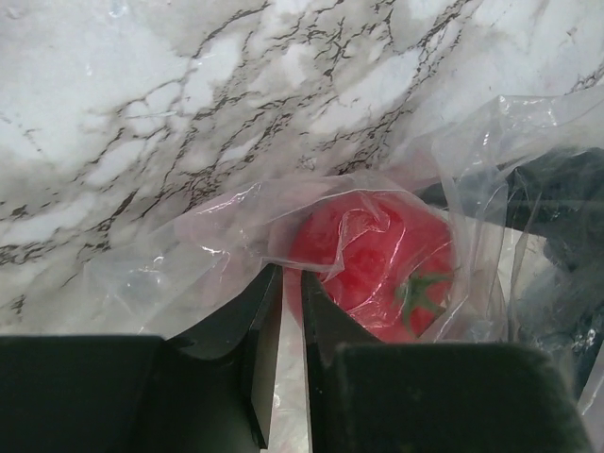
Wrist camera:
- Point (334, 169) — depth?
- It's 19.4 centimeters away.
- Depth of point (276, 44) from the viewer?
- Somewhere near 15.1 centimeters.
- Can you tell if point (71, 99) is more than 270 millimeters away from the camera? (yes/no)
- No.
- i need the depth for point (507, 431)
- I'd estimate 2.9 centimeters.
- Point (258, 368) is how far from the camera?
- Depth: 8.1 centimeters.
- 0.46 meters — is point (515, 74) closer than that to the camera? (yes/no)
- Yes.
